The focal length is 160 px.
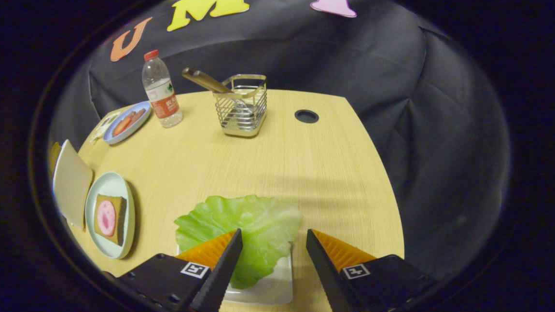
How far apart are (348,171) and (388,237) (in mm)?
148

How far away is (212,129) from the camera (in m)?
0.310

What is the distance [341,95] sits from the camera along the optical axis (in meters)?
0.566

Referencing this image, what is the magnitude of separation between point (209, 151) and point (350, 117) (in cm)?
34.1

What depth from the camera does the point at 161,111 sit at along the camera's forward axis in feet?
0.867

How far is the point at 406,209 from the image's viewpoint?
0.430 meters

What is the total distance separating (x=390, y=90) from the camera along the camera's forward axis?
0.466 m

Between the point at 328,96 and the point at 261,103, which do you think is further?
the point at 328,96

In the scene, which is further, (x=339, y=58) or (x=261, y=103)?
(x=339, y=58)

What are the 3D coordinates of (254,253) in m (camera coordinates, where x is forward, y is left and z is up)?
(0.131, 0.025, -0.118)

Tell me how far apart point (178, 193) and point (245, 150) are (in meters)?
0.144

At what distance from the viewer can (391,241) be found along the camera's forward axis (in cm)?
14.7

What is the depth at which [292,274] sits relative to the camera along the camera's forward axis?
0.404ft

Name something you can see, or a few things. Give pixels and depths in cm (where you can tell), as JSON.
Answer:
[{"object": "white tray", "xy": [274, 288]}, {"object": "wire basket", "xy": [242, 107]}, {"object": "leafy greens", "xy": [246, 228], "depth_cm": 15.2}, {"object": "round plate", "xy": [122, 237]}]

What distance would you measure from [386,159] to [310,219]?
640 millimetres

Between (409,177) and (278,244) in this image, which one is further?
(409,177)

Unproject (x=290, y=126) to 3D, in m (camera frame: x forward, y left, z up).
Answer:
(0.321, -0.027, 0.072)

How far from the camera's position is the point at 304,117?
345mm
